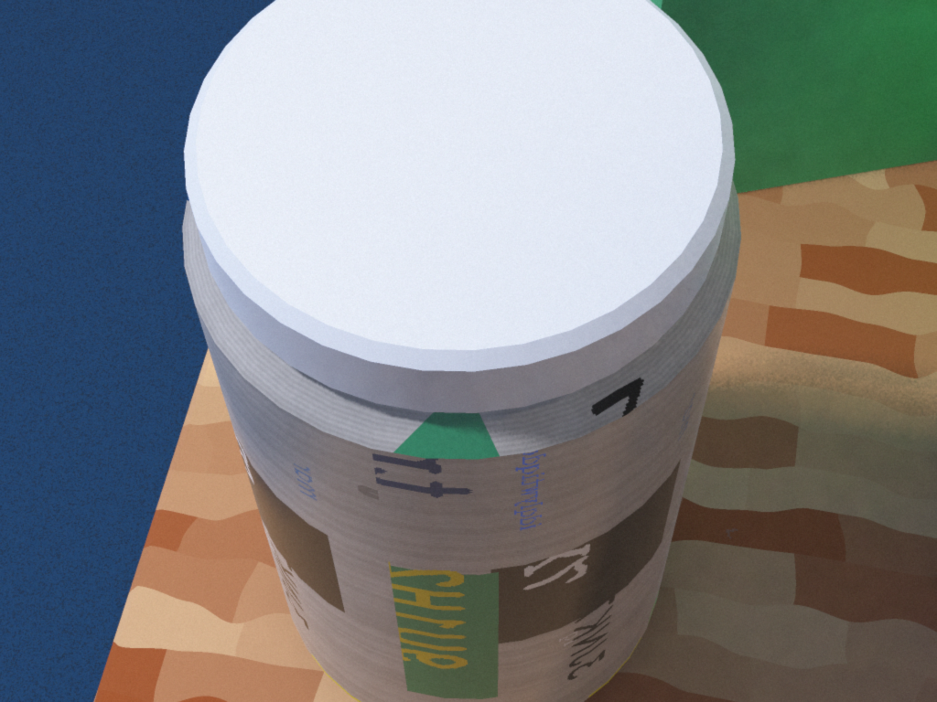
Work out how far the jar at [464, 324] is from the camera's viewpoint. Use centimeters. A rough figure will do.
19 cm
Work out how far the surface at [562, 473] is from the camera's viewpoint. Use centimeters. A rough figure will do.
22 cm
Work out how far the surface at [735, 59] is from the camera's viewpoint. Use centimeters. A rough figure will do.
35 cm
